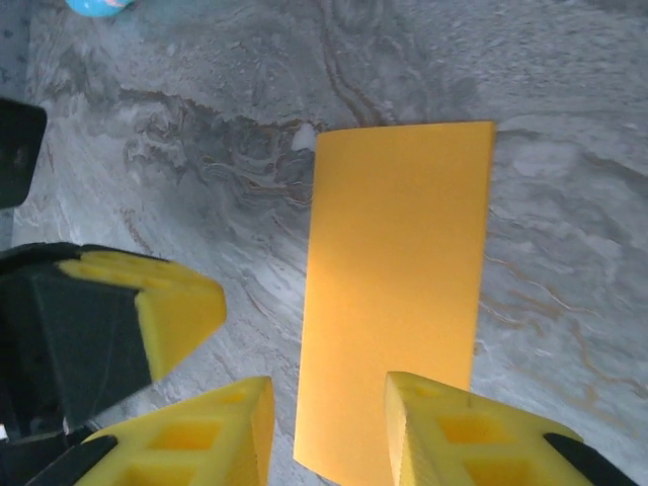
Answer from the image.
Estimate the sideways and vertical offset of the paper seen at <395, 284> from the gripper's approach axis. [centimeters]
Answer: 3.6 to the right, then 3.5 down
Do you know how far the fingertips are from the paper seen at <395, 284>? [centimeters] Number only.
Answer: 11.9
